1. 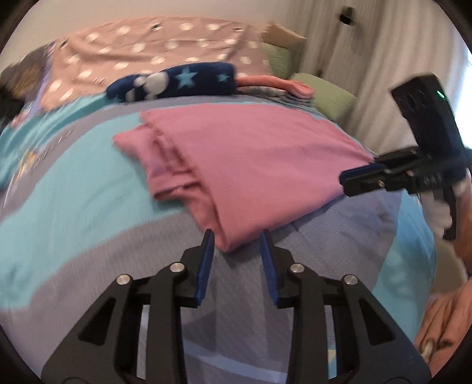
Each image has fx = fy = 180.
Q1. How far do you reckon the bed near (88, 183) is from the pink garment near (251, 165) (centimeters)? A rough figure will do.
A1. 19

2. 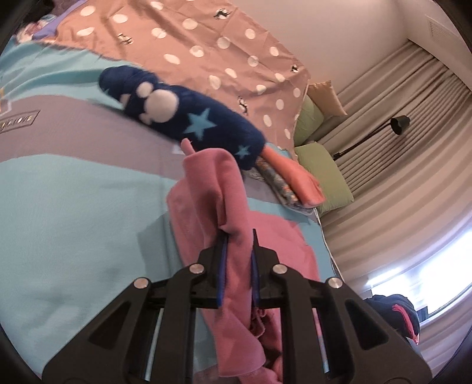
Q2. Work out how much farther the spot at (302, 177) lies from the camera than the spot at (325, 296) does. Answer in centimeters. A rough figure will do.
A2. 42

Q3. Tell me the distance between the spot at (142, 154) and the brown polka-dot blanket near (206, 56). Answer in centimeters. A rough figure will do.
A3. 68

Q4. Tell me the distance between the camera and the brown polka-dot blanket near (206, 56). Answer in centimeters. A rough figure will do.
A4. 65

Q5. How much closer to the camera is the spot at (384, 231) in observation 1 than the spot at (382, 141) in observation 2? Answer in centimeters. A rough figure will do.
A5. 84

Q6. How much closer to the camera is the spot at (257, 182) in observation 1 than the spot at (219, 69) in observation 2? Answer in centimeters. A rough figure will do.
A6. 52

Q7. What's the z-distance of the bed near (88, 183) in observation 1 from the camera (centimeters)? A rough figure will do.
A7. 16

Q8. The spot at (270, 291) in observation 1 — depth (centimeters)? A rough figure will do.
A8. 8

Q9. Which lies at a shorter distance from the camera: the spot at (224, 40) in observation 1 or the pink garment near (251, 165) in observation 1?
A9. pink garment near (251, 165) in observation 1

